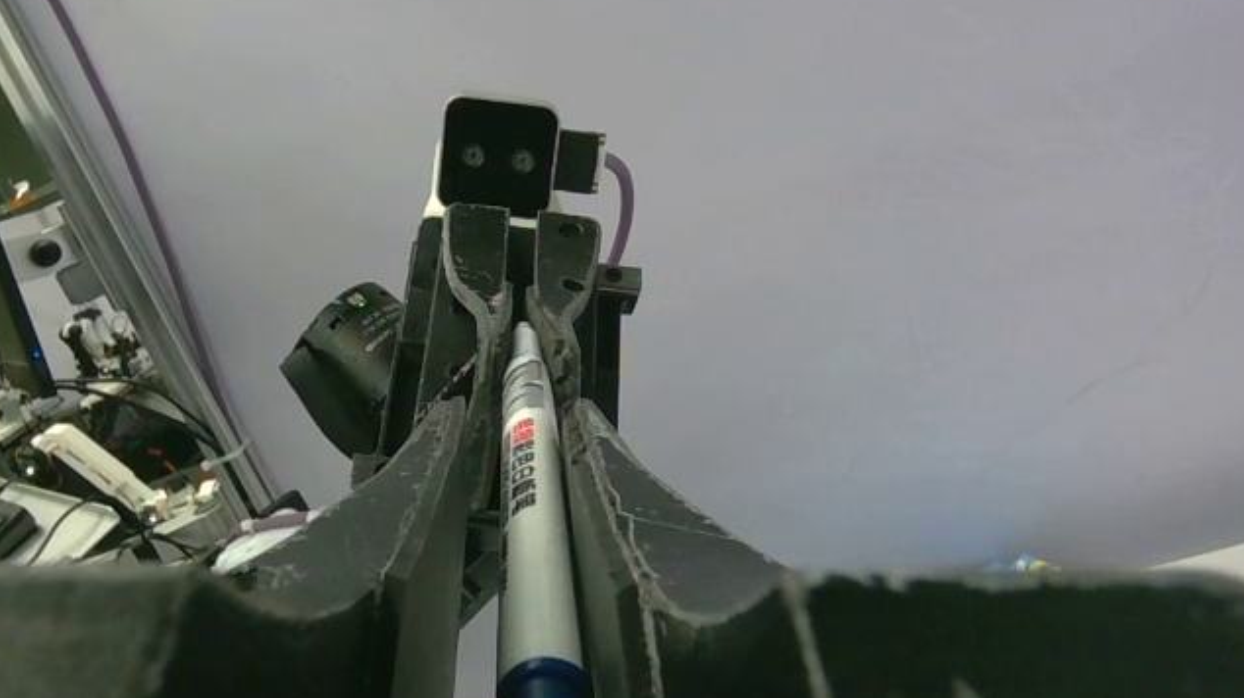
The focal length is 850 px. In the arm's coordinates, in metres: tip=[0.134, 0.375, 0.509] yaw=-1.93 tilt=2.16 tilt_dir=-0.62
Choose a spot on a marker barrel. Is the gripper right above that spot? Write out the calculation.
Marker barrel: at (530, 532)
Going straight down, the gripper lands at: (524, 436)
Gap right in the image ≈ 0.000 m
Gap up in the image ≈ -0.030 m
Image right, in the arm's axes = (cos(yaw), sin(yaw)) = (cos(-1.93), sin(-1.93)) = (-0.352, -0.936)
Image up, in the arm's axes = (-sin(yaw), cos(yaw)) = (0.936, -0.352)
Move = gap right * image right + gap up * image up = 0.000 * (-0.352, -0.936) + (-0.030) * (0.936, -0.352) = (-0.028, 0.011) m
Target = tip + move = (0.134, 0.375) + (-0.028, 0.011) = (0.106, 0.386) m
Distance to move = sqrt((-0.028)^2 + 0.011^2) = 0.030 m
Lined up (within 0.02 m)? 0.030 >= 0.02, so no
